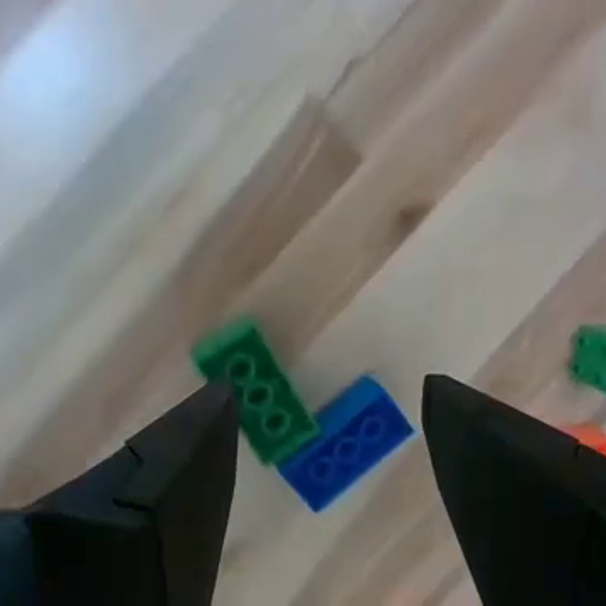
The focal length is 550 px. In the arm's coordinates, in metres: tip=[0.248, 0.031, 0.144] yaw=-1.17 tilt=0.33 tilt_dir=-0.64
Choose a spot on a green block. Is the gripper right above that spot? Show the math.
Green block: pixel (255, 391)
Where the gripper would land: (210, 294)
Gap right in the picture: about 0.016 m
Gap up in the picture: about -0.042 m
Picture right, in the arm's axes = (cos(yaw), sin(yaw)) = (cos(-1.17), sin(-1.17)) = (0.390, -0.921)
Picture up, in the arm's axes = (-sin(yaw), cos(yaw)) = (0.921, 0.390)
Move = gap right * picture right + gap up * picture up = 0.016 * (0.390, -0.921) + (-0.042) * (0.921, 0.390) = (-0.032, -0.031) m
Target = tip + move = (0.248, 0.031) + (-0.032, -0.031) = (0.216, 0.000) m
Length of the move = sqrt((-0.032)^2 + (-0.031)^2) = 0.045 m
Lined up (within 0.02 m)? 0.045 >= 0.02, so no
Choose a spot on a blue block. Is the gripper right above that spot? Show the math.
Blue block: pixel (345, 441)
Where the gripper would land: (210, 294)
Gap right in the picture: about 0.061 m
Gap up in the picture: about -0.073 m
Picture right, in the arm's axes = (cos(yaw), sin(yaw)) = (cos(-1.17), sin(-1.17)) = (0.390, -0.921)
Picture up, in the arm's axes = (-sin(yaw), cos(yaw)) = (0.921, 0.390)
Move = gap right * picture right + gap up * picture up = 0.061 * (0.390, -0.921) + (-0.073) * (0.921, 0.390) = (-0.043, -0.085) m
Target = tip + move = (0.248, 0.031) + (-0.043, -0.085) = (0.205, -0.054) m
Length of the move = sqrt((-0.043)^2 + (-0.085)^2) = 0.095 m
Lined up (within 0.02 m)? 0.095 >= 0.02, so no
